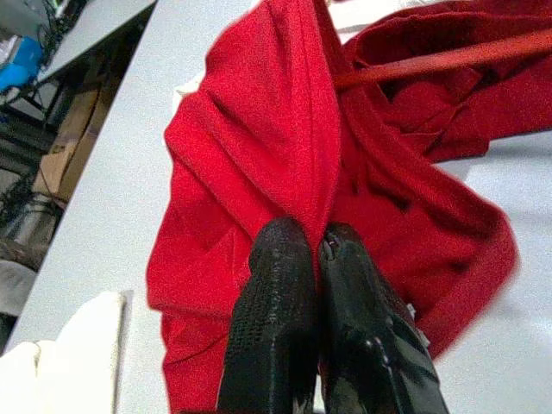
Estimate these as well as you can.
Prompt: How far does point (235,248) lie from the point of view of this shot? [centimeters] Format: JSON
Response: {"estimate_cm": 13.1}

Prompt: How far are point (257,318) and point (257,222) from each other? [centimeters] Format: JSON
Response: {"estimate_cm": 6.1}

Prompt: How far is point (257,222) from where the picture was taken? [centimeters] Format: JSON
Response: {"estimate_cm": 12.0}

Prompt: Looking at this photo, what's the depth of point (257,318)? [centimeters] Format: JSON
Response: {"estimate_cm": 6.0}

Prompt: How big is the depth gap between point (175,248) and point (218,172)? [centimeters] Format: JSON
Response: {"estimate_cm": 2.3}

